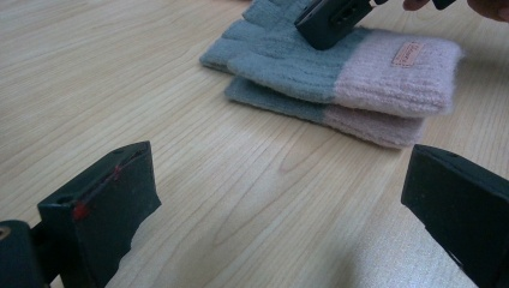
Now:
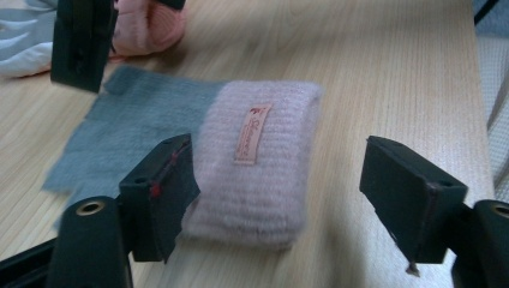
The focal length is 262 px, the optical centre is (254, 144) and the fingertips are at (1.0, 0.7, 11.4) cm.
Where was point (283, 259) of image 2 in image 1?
[394, 159]
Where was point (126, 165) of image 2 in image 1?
[285, 54]
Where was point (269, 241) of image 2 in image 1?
[387, 139]
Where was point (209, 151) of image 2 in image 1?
[366, 57]
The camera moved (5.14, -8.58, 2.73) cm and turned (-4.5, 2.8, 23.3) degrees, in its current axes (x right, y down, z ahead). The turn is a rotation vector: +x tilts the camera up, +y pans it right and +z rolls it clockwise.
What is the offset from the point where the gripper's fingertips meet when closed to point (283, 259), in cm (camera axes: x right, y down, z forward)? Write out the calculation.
Same point in image 1: (394, 159)
Lens distortion: small
Without the rotation = (394, 159) rotated by (4.5, -2.8, -23.3) degrees = (370, 86)
Parallax in y = 86 − 259 = -173 px
Pixels from centre = 86 − 144 = -58 px
Depth = (focal length × move down − pixels from centre × move ahead) / parallax = (262 × (-8.58) − (-58) × 2.73) / (-173) = (-2247.96 − (-158.34)) / (-173) = -2089.62 / (-173) = 12.1 cm
Right of the camera = (x − centre x) × depth / focal length = (283 − 254) × 12.1 / 262 = 1.3 cm
Down from the camera = (y − centre y) × depth / focal length = (259 − 144) × 12.1 / 262 = 5.3 cm
From the fingertips = (right, down, depth) − fingertips = (1.3, 5.3, 12.1) − (1.0, 0.7, 11.4) = (0.3, 4.6, 0.7) cm
Would closing now pinch that exact spot? no
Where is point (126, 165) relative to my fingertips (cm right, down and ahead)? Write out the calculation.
Same point in image 1: (285, 54)
Lens distortion: small
Without the rotation = (285, 54) rotated by (4.5, -2.8, -23.3) degrees = (230, 28)
Parallax in y = 28 − 165 = -137 px
Pixels from centre = 28 − 144 = -116 px
Depth = (focal length × move down − pixels from centre × move ahead) / parallax = (262 × (-8.58) − (-116) × 2.73) / (-137) = (-2247.96 − (-316.68)) / (-137) = -1931.28 / (-137) = 14.1 cm
Right of the camera = (x − centre x) × depth / focal length = (126 − 254) × 14.1 / 262 = -6.9 cm
Down from the camera = (y − centre y) × depth / focal length = (165 − 144) × 14.1 / 262 = 1.1 cm
From the fingertips = (right, down, depth) − fingertips = (-6.9, 1.1, 14.1) − (1.0, 0.7, 11.4) = (-7.9, 0.4, 2.7) cm
Would closing now pinch that exact spot? no
